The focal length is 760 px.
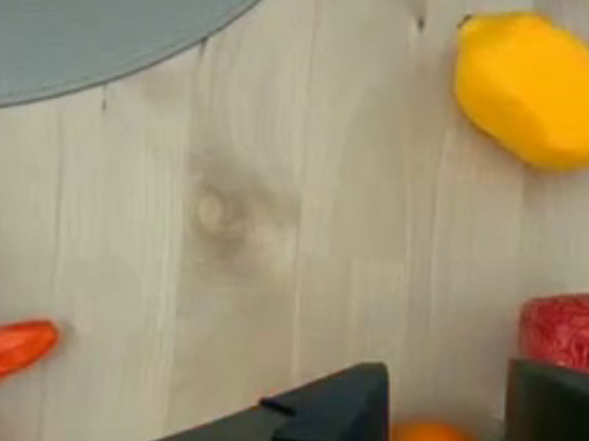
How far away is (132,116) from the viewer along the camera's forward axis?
311 mm

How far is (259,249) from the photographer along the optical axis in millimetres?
309

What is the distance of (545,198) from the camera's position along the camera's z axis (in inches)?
12.67

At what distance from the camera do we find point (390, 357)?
309 millimetres

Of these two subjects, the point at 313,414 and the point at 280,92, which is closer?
the point at 313,414

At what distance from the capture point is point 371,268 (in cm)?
31.2

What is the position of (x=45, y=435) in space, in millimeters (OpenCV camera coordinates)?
(-94, 82, 294)

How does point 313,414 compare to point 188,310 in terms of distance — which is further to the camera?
point 188,310

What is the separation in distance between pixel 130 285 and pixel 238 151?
0.223 ft

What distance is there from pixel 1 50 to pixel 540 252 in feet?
0.76

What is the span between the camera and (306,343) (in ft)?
1.00

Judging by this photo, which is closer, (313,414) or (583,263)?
(313,414)

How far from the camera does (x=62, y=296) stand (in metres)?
0.30

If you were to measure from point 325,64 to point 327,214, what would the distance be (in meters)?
0.06

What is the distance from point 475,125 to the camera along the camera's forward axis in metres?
0.32

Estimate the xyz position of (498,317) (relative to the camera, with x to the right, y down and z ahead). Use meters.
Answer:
(0.087, 0.041, 0.314)

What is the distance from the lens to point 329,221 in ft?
1.02

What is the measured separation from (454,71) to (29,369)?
0.686ft

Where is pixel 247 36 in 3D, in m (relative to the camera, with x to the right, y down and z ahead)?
(-0.018, -0.074, 0.318)

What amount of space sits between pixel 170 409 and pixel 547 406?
0.23 metres

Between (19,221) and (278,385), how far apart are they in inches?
4.64
